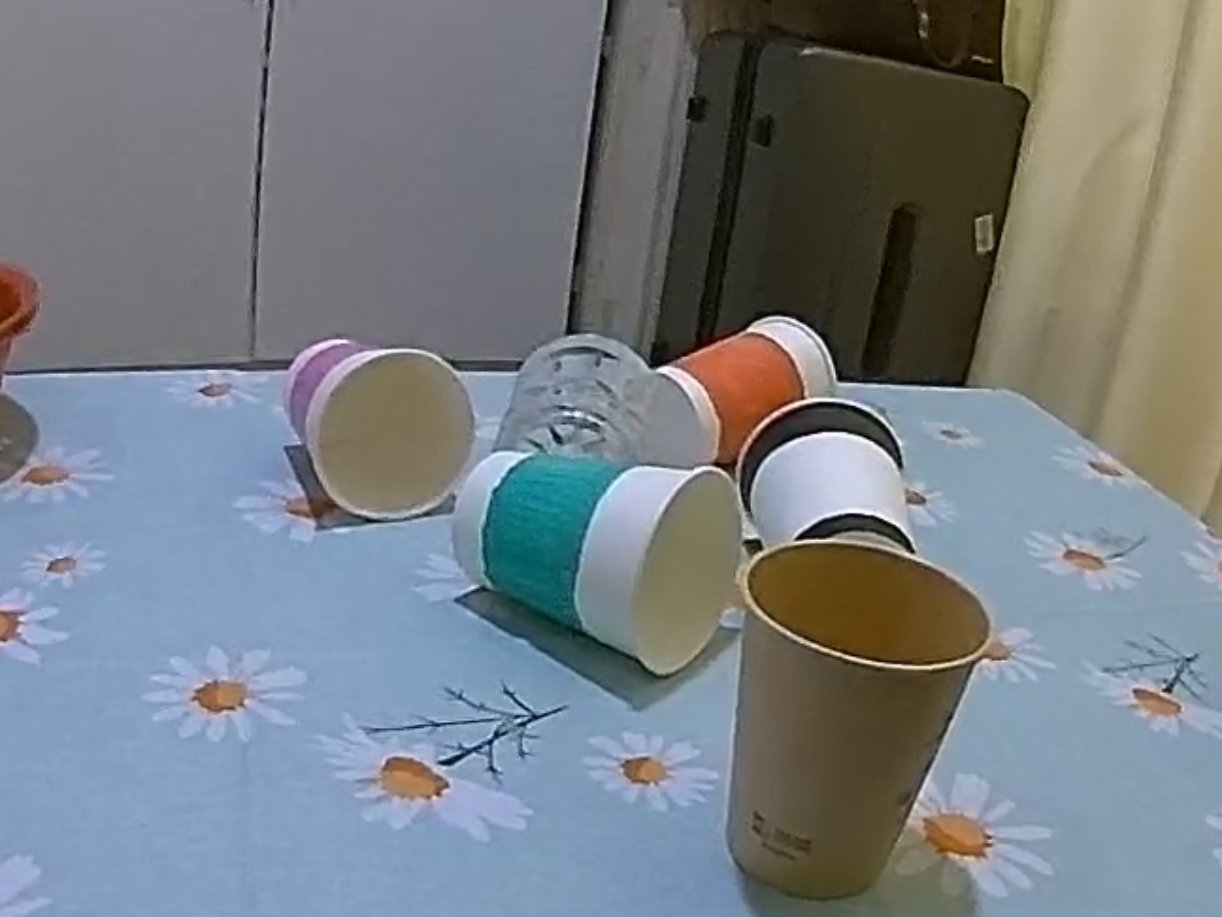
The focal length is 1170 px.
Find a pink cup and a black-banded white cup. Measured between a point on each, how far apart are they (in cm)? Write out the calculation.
Pink cup: pixel (381, 429), depth ≈ 48.4 cm
Black-banded white cup: pixel (830, 480), depth ≈ 45.7 cm
Gap across the image ≈ 18.7 cm
Depth gap = 48.4 - 45.7 = 2.7 cm
Straight-line distance = √(gap across the image² + depth gap²) = √(18.7² + 2.7²) = 18.9 cm
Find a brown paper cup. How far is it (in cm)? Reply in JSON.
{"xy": [843, 742], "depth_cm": 29.7}
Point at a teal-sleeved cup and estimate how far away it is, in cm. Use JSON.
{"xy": [602, 557], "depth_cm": 39.7}
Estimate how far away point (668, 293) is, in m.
1.611
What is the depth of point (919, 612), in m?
0.332
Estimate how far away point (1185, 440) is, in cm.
122.9
